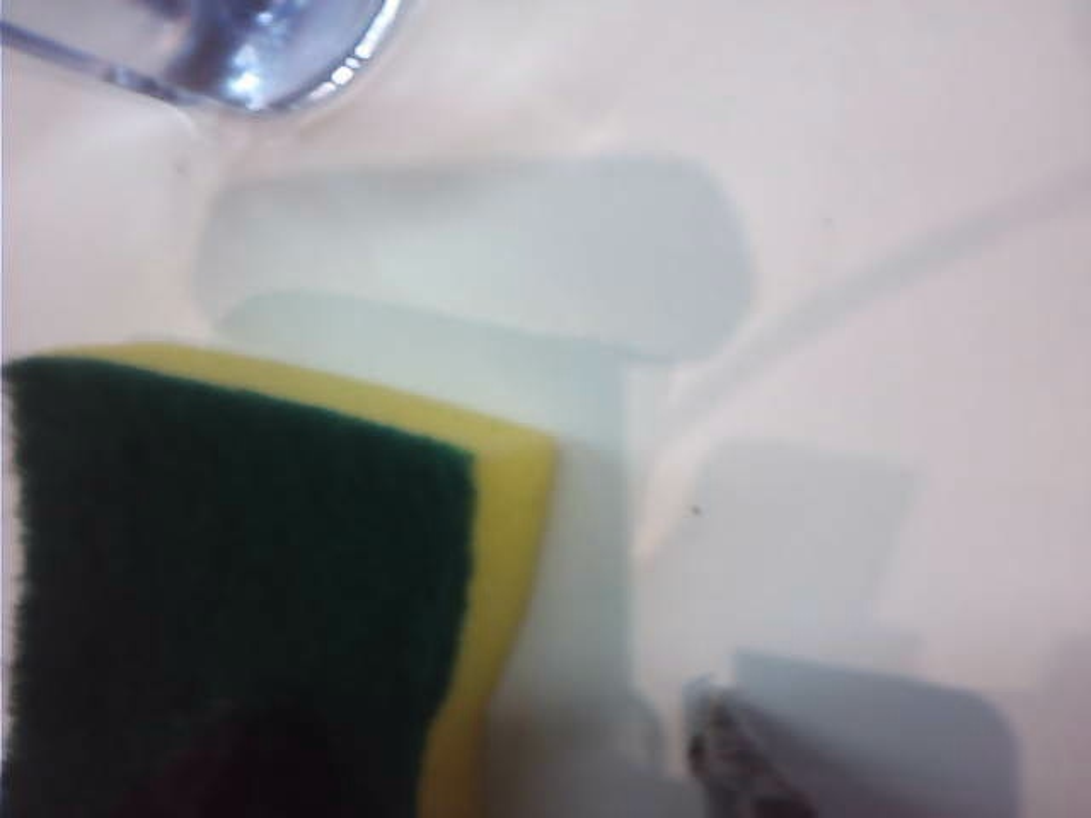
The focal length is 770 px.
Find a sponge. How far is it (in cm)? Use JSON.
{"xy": [278, 575], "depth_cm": 9.0}
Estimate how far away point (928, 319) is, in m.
0.092
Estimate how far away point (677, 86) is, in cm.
10.1
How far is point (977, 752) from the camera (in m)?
0.093
